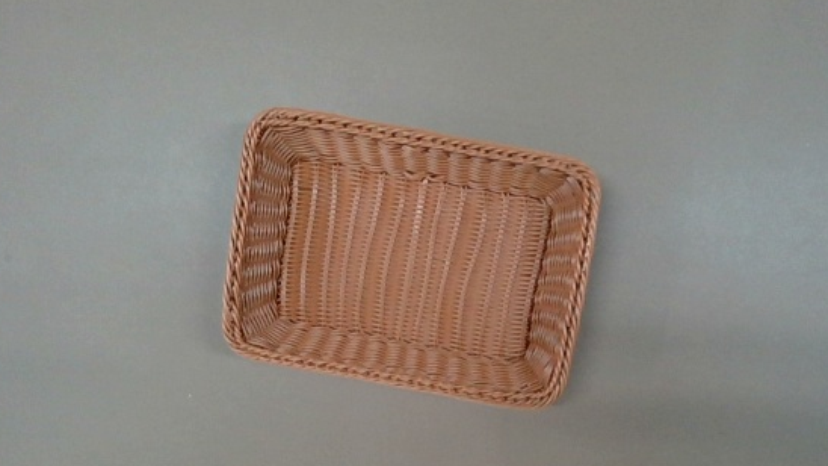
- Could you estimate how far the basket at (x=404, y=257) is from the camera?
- 624 mm
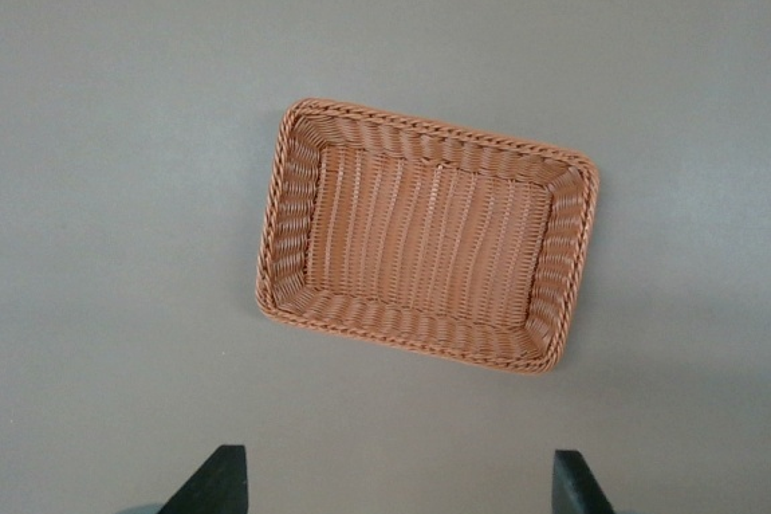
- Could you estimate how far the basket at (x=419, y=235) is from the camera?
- 618 mm
